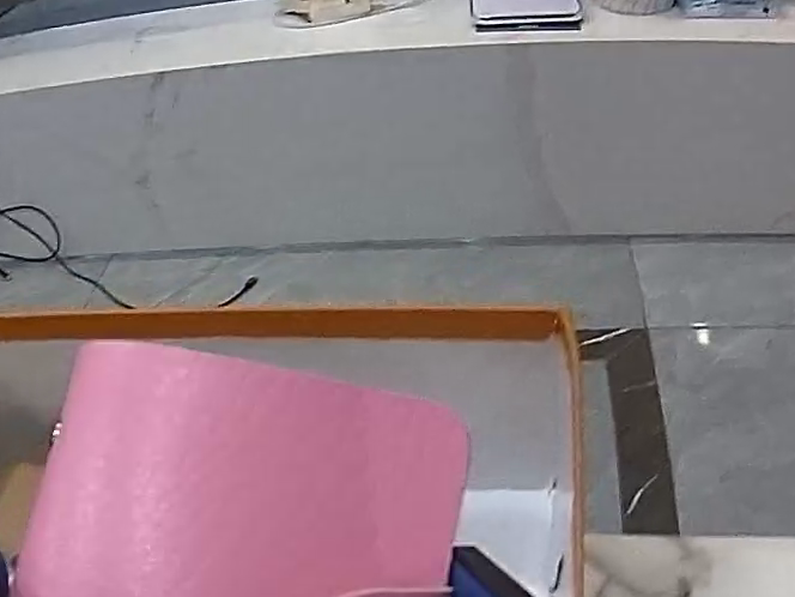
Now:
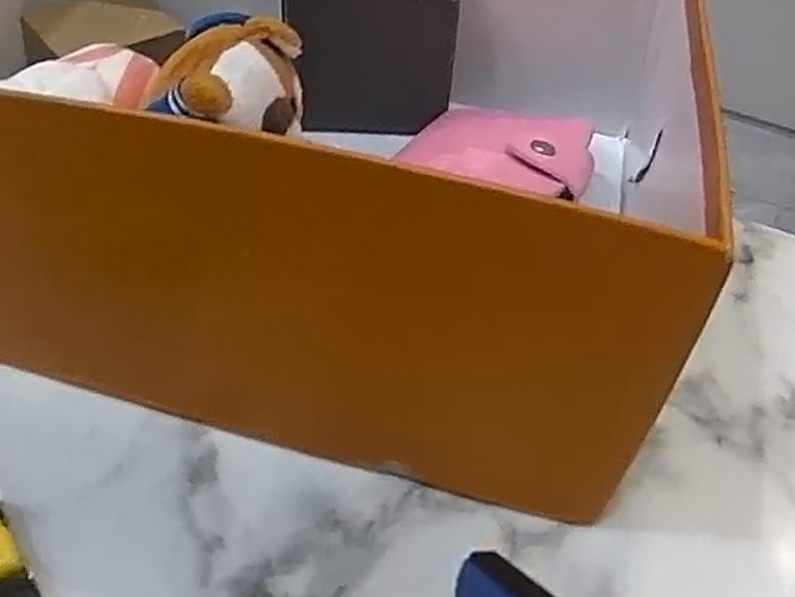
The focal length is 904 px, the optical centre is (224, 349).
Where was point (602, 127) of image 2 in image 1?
[520, 484]
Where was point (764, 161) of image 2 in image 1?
[750, 273]
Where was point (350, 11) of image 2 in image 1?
hidden
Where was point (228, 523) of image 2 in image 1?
out of view
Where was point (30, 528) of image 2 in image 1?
out of view
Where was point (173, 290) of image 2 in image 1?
out of view
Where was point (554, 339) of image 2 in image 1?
out of view
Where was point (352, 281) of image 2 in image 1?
out of view
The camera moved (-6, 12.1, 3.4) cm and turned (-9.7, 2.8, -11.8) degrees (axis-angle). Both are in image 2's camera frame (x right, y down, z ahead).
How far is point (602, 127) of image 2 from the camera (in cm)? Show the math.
Same point in image 1: (520, 484)
Lens distortion: too large to triangulate
Depth ≈ 38.7 cm
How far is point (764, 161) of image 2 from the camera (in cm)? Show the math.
Same point in image 1: (750, 273)
Lens distortion: too large to triangulate
Depth ≈ 104.6 cm
